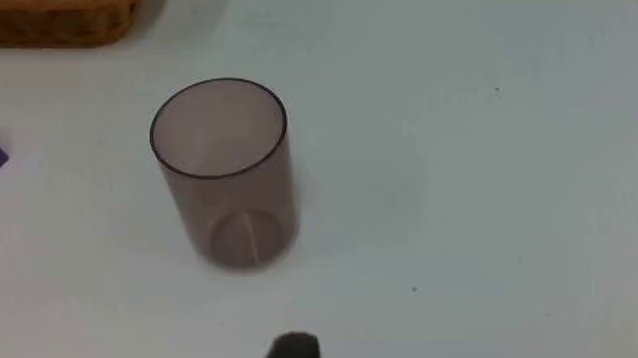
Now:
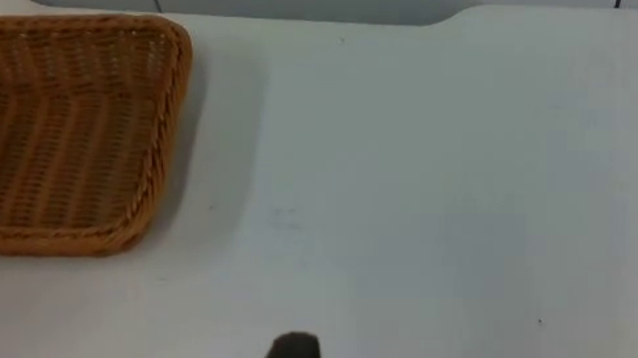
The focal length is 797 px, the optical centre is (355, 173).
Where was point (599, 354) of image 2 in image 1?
[550, 109]
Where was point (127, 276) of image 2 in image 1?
[112, 60]
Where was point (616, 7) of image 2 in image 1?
out of view
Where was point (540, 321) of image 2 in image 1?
[497, 88]
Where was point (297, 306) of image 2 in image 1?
[272, 81]
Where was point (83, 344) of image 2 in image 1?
[69, 109]
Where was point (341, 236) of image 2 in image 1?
[315, 31]
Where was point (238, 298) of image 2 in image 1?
[217, 75]
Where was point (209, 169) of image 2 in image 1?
out of view
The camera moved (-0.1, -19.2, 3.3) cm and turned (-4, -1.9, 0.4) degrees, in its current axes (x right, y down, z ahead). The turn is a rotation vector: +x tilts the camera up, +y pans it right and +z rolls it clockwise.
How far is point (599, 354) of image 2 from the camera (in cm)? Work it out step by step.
Same point in image 1: (550, 109)
Lens distortion: small
Corrected for the turn = (550, 109) rotated by (4, 1.9, -0.4) degrees = (579, 50)
Parallax in y = 50 - 354 = -304 px
Pixels from centre = 50 - 173 = -123 px
Depth = (focal length * move down - pixels from centre * move ahead) / parallax = (797 * (-19.2) - (-123) * 3.3) / (-304) = (-15302.4 - (-405.9)) / (-304) = -14896.5 / (-304) = 49.0 cm
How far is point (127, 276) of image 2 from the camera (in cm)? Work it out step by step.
Same point in image 1: (112, 60)
Lens distortion: small
Corrected for the turn = (112, 60) rotated by (4, 1.9, -0.4) degrees = (137, 6)
Parallax in y = 6 - 276 = -270 px
Pixels from centre = 6 - 173 = -167 px
Depth = (focal length * move down - pixels from centre * move ahead) / parallax = (797 * (-19.2) - (-167) * 3.3) / (-270) = (-15302.4 - (-551.1)) / (-270) = -14751.3 / (-270) = 54.6 cm
